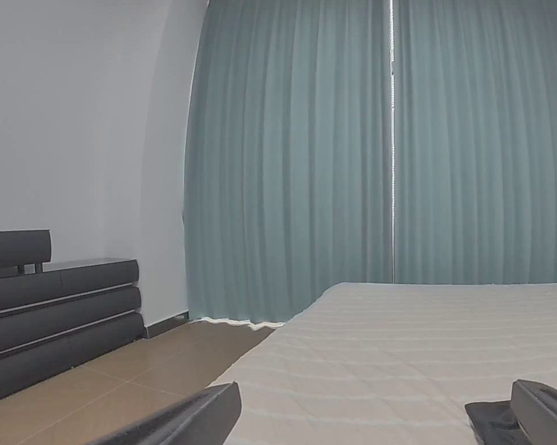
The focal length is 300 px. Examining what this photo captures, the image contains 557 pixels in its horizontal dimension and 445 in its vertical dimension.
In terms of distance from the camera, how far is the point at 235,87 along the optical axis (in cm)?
236.5

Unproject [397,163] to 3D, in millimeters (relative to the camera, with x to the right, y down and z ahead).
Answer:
(771, -410, 1857)

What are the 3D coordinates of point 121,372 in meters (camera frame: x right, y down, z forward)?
(-0.884, 0.762, 1.471)

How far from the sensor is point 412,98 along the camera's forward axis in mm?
1821

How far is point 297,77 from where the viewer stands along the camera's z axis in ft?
7.081

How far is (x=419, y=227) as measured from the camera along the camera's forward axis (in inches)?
70.72

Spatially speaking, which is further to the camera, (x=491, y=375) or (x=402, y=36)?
(x=402, y=36)

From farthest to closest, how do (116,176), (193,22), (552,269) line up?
(193,22)
(116,176)
(552,269)

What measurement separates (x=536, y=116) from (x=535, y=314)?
158.1 cm

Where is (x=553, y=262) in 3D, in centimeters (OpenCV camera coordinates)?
(184.4, 25.5, 142.8)

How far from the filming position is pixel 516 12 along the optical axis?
4.996 ft

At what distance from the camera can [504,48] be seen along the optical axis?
1571 mm

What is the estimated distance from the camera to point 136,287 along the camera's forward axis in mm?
2065

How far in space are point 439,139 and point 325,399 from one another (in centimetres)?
183.4

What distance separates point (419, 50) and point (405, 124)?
0.600 meters

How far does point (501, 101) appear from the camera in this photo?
1.581 m

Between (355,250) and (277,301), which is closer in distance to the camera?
(355,250)

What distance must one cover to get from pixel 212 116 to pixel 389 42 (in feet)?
4.840

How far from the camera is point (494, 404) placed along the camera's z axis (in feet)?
1.136

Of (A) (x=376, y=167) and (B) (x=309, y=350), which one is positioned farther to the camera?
(A) (x=376, y=167)

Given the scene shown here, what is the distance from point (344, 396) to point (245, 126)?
2.141 m

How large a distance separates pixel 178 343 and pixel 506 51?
121.76 inches

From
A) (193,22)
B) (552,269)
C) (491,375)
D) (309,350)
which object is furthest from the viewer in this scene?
(193,22)
